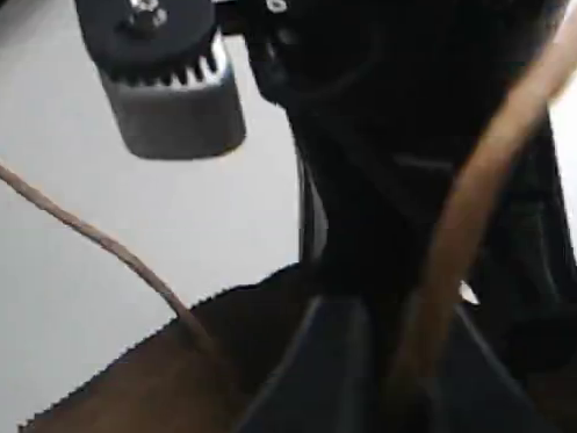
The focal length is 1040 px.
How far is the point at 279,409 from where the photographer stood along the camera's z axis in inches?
3.62

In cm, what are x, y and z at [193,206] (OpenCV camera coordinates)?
(-5.0, -0.6, 56.2)

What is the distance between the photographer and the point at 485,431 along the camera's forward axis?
0.09m

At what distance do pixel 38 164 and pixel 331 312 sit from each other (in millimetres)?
504

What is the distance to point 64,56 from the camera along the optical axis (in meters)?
0.63

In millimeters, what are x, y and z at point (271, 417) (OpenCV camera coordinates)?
(-1, 17, 91)

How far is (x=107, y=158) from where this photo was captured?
1.929 ft

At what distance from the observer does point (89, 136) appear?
0.60 m

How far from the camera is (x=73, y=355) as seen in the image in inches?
21.12

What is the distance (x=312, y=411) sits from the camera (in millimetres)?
91

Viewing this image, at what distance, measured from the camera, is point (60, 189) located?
0.58m

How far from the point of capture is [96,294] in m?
0.55

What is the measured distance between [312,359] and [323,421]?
0.49 inches

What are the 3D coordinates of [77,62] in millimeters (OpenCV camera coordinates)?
(-125, -92, 625)
